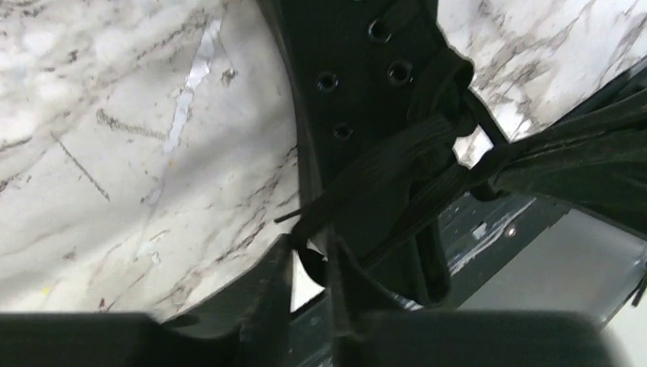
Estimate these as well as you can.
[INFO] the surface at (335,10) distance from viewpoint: 13.8 centimeters
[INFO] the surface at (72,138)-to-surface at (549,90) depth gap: 17.5 centimeters
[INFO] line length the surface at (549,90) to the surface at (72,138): 32.7 centimeters
